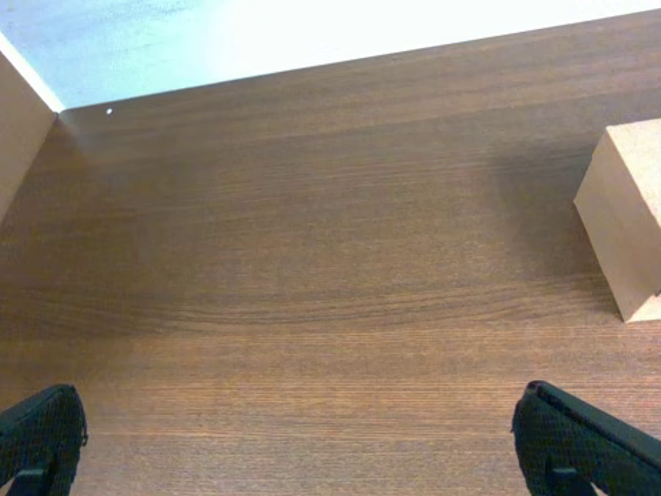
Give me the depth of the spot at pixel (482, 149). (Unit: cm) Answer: 51.9 cm
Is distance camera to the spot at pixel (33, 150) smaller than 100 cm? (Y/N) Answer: Y
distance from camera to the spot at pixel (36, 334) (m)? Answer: 0.487 m
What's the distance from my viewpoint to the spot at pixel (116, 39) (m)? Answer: 0.627 m
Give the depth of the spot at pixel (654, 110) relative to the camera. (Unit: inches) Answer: 19.9 in
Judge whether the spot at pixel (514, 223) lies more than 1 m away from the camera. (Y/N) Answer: N
